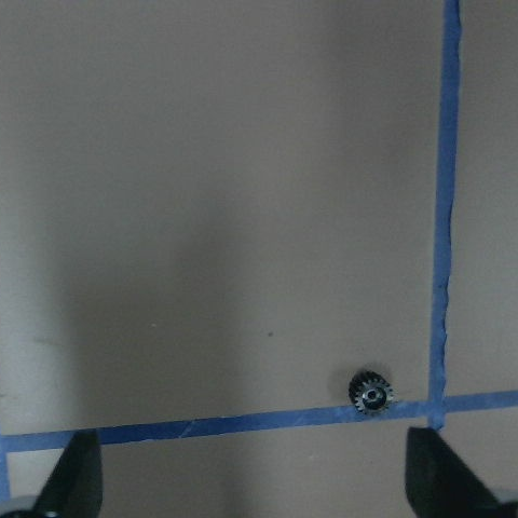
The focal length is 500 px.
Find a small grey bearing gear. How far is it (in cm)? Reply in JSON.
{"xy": [372, 396], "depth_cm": 27.2}
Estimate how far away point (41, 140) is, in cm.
24.4
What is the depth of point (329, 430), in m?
0.279
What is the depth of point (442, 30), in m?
0.247
